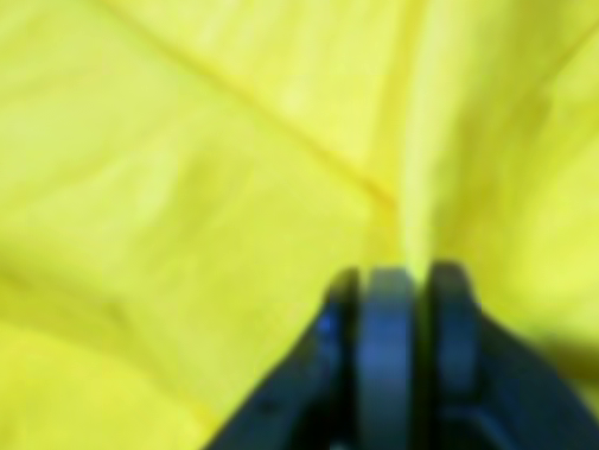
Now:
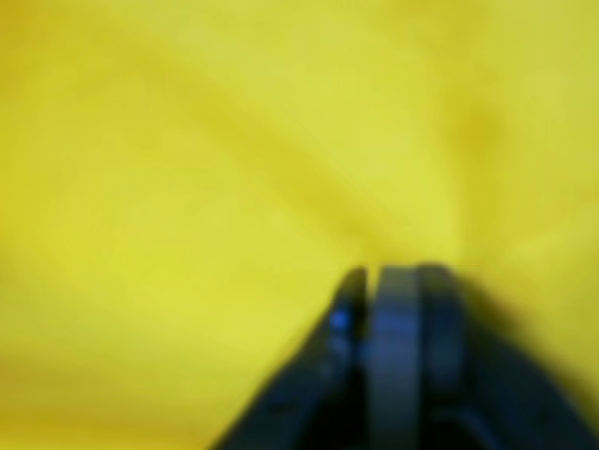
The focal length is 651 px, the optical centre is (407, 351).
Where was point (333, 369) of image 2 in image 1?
on the gripper
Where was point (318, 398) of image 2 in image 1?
on the gripper
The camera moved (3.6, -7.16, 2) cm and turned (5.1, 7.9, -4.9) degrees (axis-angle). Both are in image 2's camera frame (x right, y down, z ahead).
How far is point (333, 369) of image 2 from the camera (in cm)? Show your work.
In image 1: it moves with the camera, so can't triangulate
Depth by eye ≈ 9.1 cm
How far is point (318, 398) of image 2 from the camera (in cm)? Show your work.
In image 1: it moves with the camera, so can't triangulate
Depth by eye ≈ 8.6 cm
